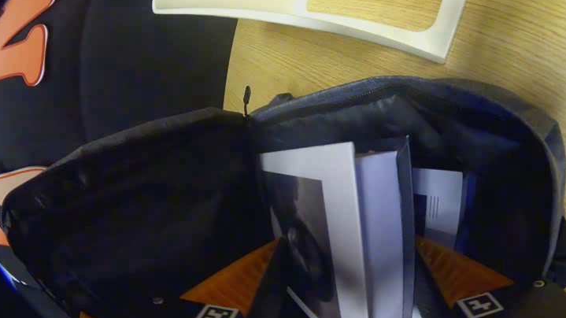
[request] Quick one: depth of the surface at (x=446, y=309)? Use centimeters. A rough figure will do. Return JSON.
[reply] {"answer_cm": 5}
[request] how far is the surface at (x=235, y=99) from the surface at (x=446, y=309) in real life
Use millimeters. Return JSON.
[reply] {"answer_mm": 515}
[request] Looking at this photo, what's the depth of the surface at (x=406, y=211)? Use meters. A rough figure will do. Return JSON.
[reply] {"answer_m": 0.08}
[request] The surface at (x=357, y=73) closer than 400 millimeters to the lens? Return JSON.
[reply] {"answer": true}
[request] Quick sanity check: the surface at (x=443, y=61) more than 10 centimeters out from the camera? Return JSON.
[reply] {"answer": true}
